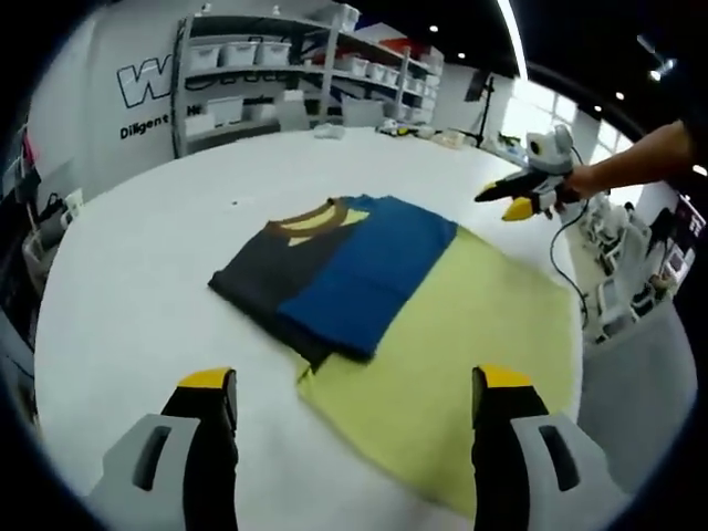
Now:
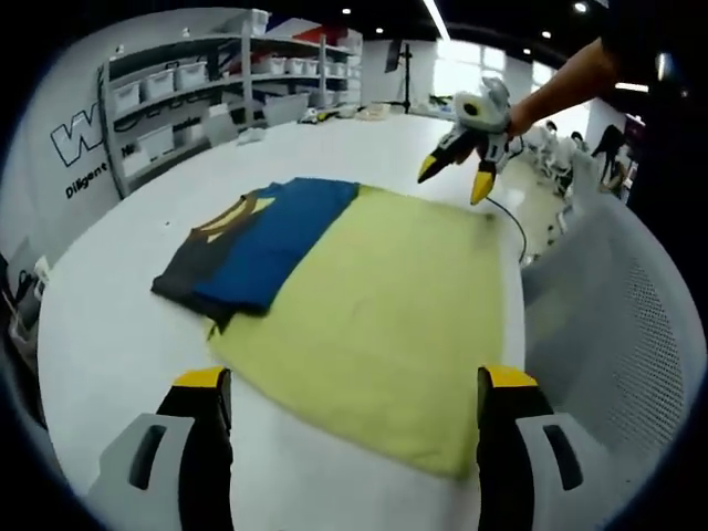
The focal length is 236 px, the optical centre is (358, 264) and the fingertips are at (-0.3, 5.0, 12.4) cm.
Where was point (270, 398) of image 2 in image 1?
[368, 461]
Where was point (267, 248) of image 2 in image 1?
[365, 276]
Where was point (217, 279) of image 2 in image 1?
[305, 300]
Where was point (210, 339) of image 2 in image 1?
[301, 381]
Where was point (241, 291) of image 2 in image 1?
[339, 326]
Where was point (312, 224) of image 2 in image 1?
[414, 259]
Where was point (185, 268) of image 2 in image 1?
[257, 270]
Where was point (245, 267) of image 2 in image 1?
[340, 294]
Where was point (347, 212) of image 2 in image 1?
[449, 255]
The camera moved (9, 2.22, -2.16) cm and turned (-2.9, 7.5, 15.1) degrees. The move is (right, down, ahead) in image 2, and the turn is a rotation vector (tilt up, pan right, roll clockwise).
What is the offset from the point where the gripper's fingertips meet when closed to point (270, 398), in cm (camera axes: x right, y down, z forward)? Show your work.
Same point in image 1: (368, 461)
Lens distortion: too large to triangulate
Depth ≈ 14.9 cm
Right of the camera ≈ -6.7 cm
Down from the camera ≈ 10.2 cm
Offset = (right, down, depth) - fingertips = (-6.7, 10.2, 14.9) - (-0.3, 5.0, 12.4) = (-6.4, 5.2, 2.5) cm
Would the fingertips close on that exact spot? no
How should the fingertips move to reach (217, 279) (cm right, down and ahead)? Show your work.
Same point in image 1: (305, 300)
Lens distortion: too large to triangulate
Depth ≈ 22.8 cm
Right of the camera ≈ -15.7 cm
Down from the camera ≈ 1.6 cm
Offset = (right, down, depth) - fingertips = (-15.7, 1.6, 22.8) - (-0.3, 5.0, 12.4) = (-15.4, -3.4, 10.4) cm
Would the fingertips close on that exact spot? no
